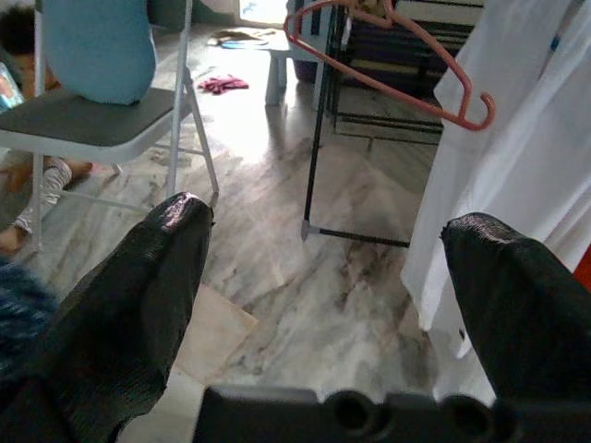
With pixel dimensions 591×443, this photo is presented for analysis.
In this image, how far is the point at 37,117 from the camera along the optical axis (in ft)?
2.663

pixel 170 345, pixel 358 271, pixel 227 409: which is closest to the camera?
pixel 227 409

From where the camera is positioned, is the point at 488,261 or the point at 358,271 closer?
the point at 488,261

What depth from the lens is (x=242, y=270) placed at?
1.001 meters

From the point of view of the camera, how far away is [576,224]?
1.384 feet

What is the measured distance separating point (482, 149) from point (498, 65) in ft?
0.373

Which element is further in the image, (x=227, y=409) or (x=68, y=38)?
(x=68, y=38)

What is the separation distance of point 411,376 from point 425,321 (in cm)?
21.3

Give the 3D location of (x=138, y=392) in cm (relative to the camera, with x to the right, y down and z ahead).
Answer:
(-2.8, 3.2, 6.8)

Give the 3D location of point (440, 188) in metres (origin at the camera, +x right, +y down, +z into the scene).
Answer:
(0.271, -0.054, 0.700)

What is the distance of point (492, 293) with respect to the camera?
7.8cm

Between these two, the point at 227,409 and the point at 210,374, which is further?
the point at 210,374

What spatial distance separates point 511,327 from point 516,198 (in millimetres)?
479

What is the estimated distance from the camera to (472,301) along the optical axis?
0.086m

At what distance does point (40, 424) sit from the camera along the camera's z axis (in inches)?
2.14

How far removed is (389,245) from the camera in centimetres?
108.4

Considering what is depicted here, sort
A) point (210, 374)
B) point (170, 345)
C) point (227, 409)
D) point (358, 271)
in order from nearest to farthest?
1. point (227, 409)
2. point (170, 345)
3. point (210, 374)
4. point (358, 271)

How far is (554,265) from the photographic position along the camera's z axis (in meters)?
0.071

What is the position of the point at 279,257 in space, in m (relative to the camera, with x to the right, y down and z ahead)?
(-0.047, 0.109, 1.044)

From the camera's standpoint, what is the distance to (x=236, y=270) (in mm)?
1000

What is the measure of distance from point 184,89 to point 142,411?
0.920 m

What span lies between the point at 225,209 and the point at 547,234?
0.900 metres

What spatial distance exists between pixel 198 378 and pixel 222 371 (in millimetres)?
51
